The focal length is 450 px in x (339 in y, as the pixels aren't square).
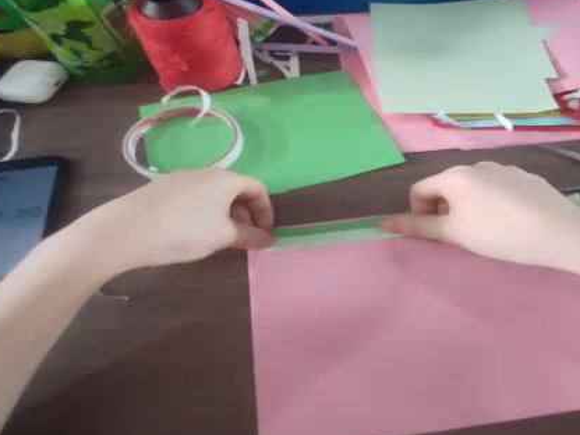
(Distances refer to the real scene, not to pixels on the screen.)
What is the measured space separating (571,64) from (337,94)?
193mm

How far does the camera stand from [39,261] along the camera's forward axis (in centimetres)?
20.6

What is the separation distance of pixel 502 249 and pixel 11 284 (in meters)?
0.219

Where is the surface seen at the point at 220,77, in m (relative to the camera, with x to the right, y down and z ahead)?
(-0.055, -0.149, 0.344)

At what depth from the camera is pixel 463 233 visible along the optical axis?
234 millimetres

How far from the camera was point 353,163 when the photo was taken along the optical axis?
312 mm

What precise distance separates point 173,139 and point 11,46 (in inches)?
6.98

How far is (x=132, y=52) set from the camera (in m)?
0.354

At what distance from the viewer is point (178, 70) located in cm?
32.2

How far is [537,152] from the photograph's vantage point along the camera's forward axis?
0.296 m

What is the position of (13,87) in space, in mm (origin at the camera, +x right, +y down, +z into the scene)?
(-214, -138, 357)

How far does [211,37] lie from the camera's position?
307mm

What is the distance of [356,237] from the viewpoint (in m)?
0.287

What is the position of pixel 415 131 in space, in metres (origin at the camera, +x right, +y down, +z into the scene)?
(0.095, -0.085, 0.314)

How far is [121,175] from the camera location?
33.8cm
